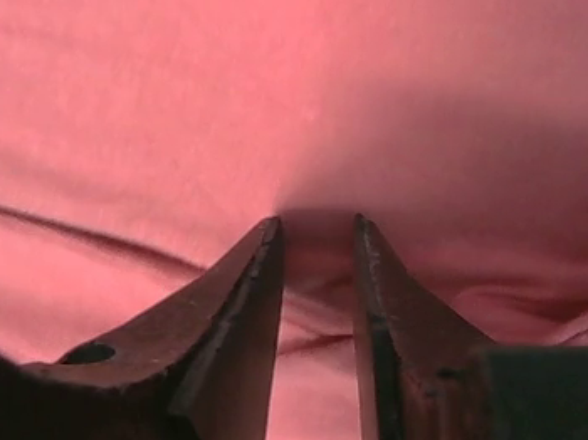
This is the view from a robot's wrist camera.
**Question:** Should the end effector go left or right so it's aligned with the cloth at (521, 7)?
**Answer:** right

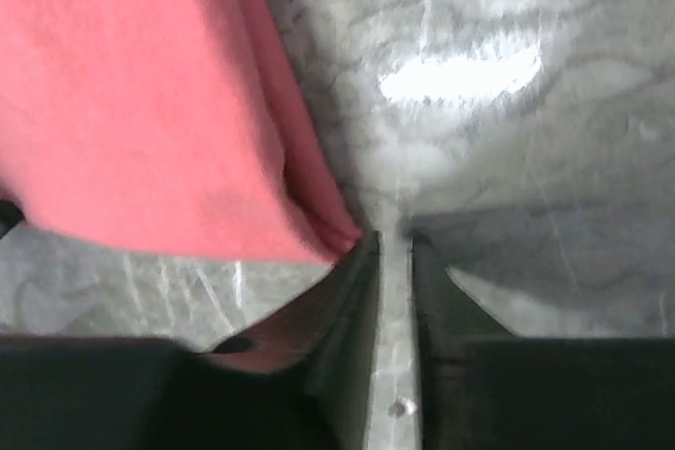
**Question:** Should the end effector go left or right so it's aligned with the cloth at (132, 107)?
**Answer:** left

